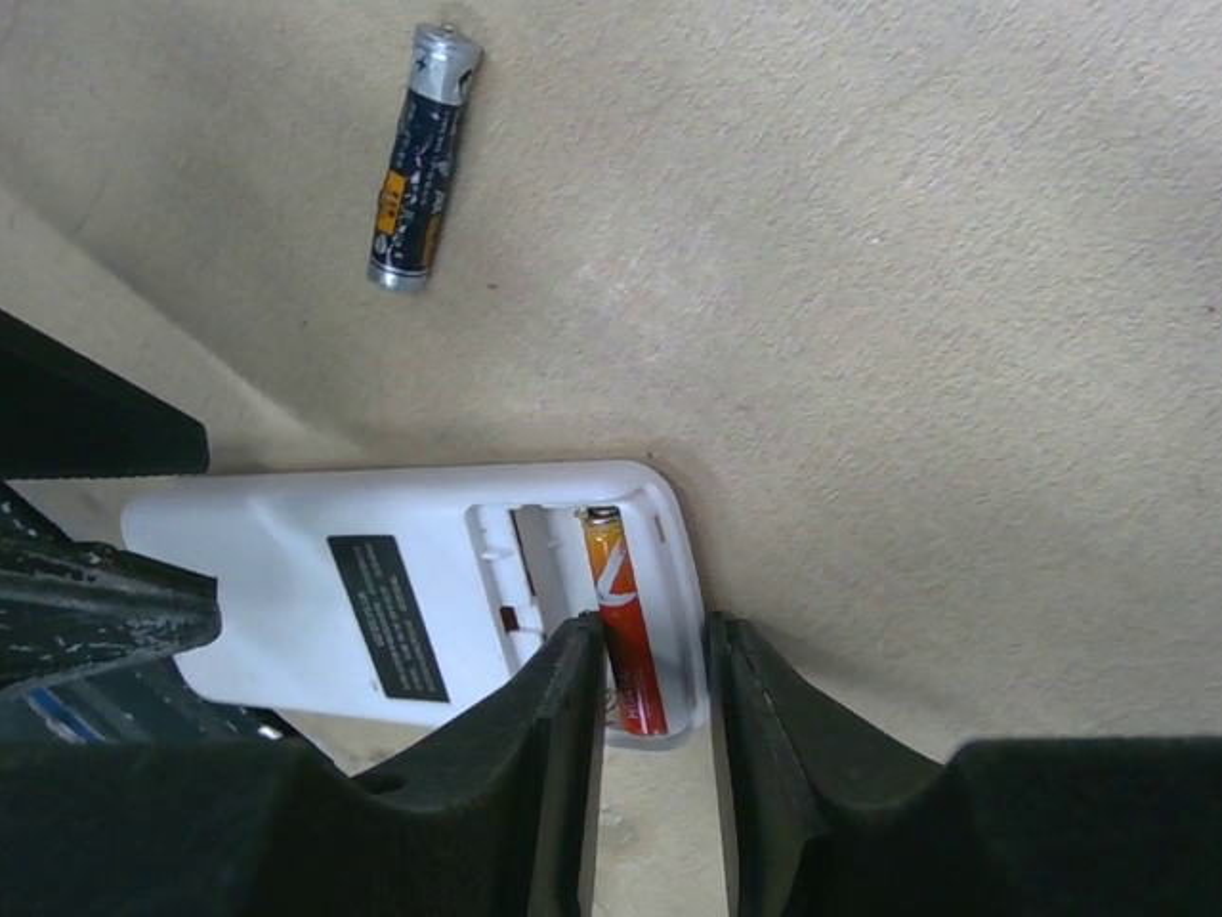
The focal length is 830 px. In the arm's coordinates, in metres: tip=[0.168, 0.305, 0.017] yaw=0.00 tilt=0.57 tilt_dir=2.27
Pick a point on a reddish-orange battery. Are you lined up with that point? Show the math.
Reddish-orange battery: pixel (634, 677)
Going straight down, the gripper lands at: (659, 616)
Error right in the picture ≈ -0.002 m
Error up in the picture ≈ -0.008 m
Picture right, in the arm's axes = (cos(yaw), sin(yaw)) = (cos(0.00), sin(0.00)) = (1.000, 0.000)
Picture up, in the arm's axes = (-sin(yaw), cos(yaw)) = (0.000, 1.000)
Move = error right × picture right + error up × picture up = -0.002 × (1.000, 0.000) + (-0.008) × (0.000, 1.000) = (-0.002, -0.008) m
New position = tip + move = (0.168, 0.305) + (-0.002, -0.008) = (0.166, 0.297) m
Distance to move = √((-0.002)² + (-0.008)²) = 0.008 m
Lined up (within 0.02 m)? 0.008 < 0.02, so yes
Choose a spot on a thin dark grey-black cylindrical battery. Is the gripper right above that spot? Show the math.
Thin dark grey-black cylindrical battery: pixel (443, 52)
Going straight down, the gripper lands at: (659, 616)
Error right in the picture ≈ -0.033 m
Error up in the picture ≈ 0.091 m
Picture right, in the arm's axes = (cos(yaw), sin(yaw)) = (cos(0.00), sin(0.00)) = (1.000, 0.000)
Picture up, in the arm's axes = (-sin(yaw), cos(yaw)) = (0.000, 1.000)
Move = error right × picture right + error up × picture up = -0.033 × (1.000, 0.000) + 0.091 × (0.000, 1.000) = (-0.033, 0.091) m
New position = tip + move = (0.168, 0.305) + (-0.033, 0.091) = (0.135, 0.396) m
Distance to move = √((-0.033)² + 0.091²) = 0.097 m
Lined up (within 0.02 m)? 0.097 ≥ 0.02, so no
